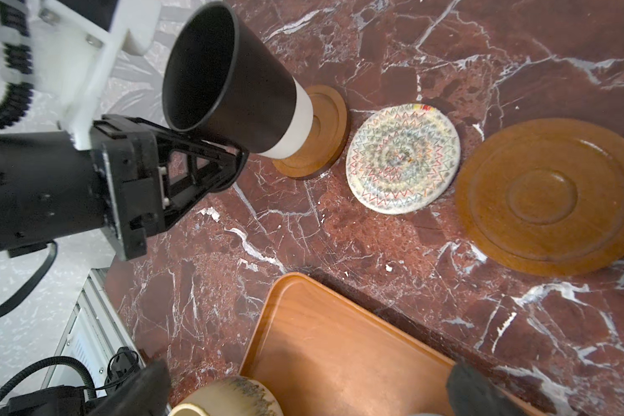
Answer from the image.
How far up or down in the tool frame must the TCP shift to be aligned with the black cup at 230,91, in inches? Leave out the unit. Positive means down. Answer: -2.8
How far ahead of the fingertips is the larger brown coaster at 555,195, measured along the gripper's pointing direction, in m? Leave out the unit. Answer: 0.122
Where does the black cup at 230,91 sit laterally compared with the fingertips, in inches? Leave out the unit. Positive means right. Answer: -1.8
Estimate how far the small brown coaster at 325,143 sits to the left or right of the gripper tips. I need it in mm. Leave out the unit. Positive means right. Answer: 28
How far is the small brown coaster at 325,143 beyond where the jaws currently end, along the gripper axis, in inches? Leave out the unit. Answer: 10.0
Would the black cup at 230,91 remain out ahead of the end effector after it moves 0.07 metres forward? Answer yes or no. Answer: Yes.
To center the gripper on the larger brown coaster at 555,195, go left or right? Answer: right
